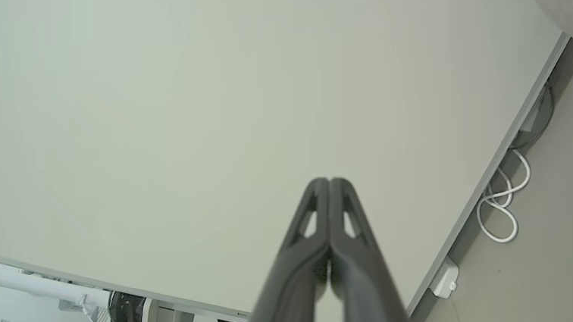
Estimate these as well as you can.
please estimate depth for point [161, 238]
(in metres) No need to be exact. Roughly 0.90 metres.
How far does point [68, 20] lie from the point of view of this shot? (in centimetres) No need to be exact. Roughly 69 centimetres.
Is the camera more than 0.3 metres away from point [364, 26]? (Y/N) Y.
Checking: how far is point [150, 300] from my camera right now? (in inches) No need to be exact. Roughly 42 inches.
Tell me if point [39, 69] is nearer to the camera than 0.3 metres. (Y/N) N.
